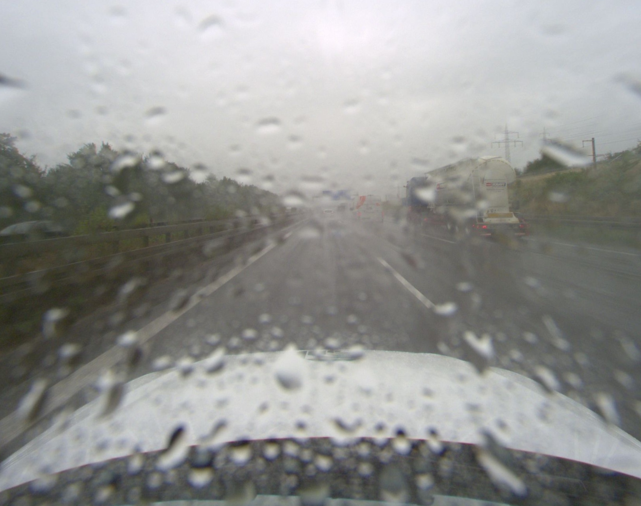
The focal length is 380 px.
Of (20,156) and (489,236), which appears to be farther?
(20,156)

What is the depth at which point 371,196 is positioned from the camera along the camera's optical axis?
90.3ft

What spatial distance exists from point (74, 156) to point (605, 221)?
188ft

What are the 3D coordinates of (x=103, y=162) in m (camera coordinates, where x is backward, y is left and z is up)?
(-49.74, 28.81, 12.04)

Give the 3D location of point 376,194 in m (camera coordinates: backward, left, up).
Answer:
(-27.52, -4.12, 4.33)

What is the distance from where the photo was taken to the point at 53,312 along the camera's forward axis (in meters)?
5.89

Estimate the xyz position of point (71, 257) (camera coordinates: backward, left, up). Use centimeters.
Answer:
(-668, 430, -4)

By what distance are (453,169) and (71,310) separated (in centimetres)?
1802

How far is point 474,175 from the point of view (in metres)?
16.5

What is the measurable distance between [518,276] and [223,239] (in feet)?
39.6

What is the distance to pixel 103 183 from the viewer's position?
4976cm

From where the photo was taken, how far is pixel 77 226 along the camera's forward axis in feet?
36.5

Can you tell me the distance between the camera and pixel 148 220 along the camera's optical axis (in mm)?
14917

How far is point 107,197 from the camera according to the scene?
52.4 m

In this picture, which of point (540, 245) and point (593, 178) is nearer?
point (540, 245)

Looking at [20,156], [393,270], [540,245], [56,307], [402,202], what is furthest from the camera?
[402,202]

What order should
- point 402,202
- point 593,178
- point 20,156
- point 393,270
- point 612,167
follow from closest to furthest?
point 393,270, point 612,167, point 593,178, point 20,156, point 402,202

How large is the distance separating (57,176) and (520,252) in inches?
1877

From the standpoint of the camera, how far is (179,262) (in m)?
10.6

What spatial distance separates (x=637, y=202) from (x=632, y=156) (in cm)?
395

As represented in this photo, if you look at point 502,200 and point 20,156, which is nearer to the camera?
point 502,200

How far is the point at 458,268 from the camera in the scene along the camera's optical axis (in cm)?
914

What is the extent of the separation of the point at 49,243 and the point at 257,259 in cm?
641
